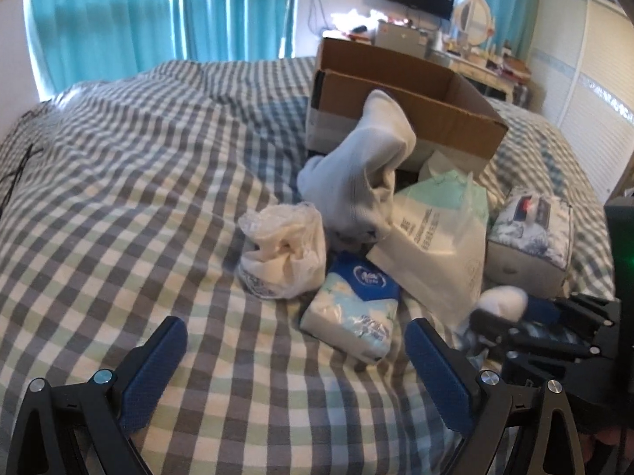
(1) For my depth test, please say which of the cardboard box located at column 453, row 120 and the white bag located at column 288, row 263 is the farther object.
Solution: the cardboard box
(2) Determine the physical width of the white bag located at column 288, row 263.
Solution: ~0.050 m
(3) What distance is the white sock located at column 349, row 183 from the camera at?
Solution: ~0.164 m
